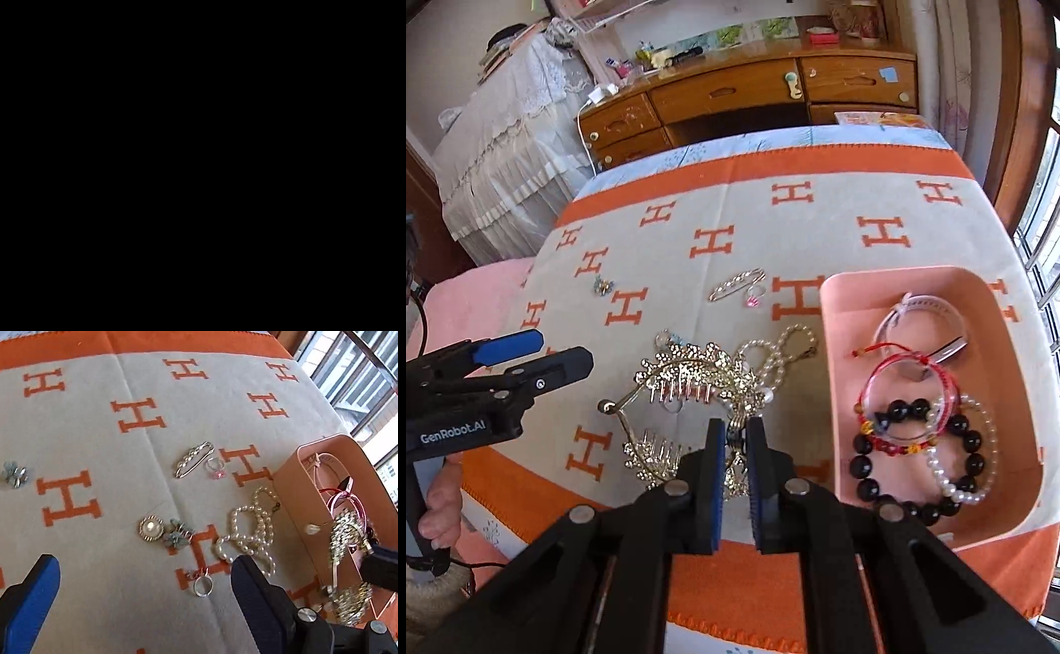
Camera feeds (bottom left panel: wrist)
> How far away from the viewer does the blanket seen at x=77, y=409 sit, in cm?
approx. 24.2 cm
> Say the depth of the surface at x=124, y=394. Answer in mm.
approx. 269 mm
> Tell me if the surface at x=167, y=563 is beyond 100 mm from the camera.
yes
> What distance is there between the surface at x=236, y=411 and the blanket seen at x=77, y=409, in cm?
approx. 17.8 cm
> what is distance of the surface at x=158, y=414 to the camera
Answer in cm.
approx. 27.0 cm
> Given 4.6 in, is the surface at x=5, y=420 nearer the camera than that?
no
